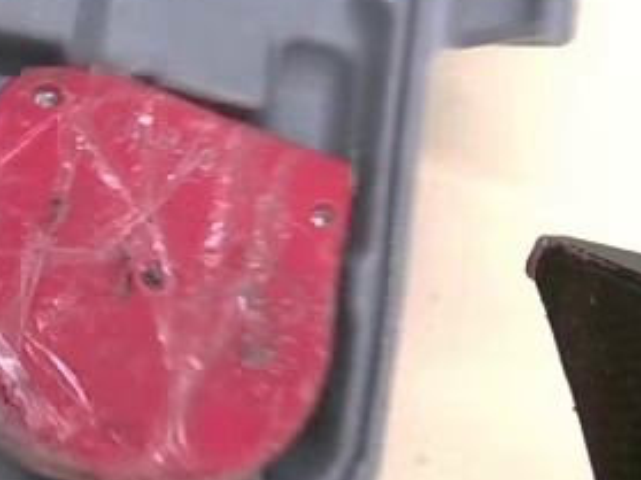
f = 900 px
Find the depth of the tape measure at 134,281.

Close to 12.5 centimeters.

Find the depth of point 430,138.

Close to 17.5 centimeters.

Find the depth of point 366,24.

Close to 15.6 centimeters.

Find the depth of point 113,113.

Close to 12.8 centimeters.

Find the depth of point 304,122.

Close to 15.4 centimeters.

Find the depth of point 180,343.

Close to 12.8 centimeters.

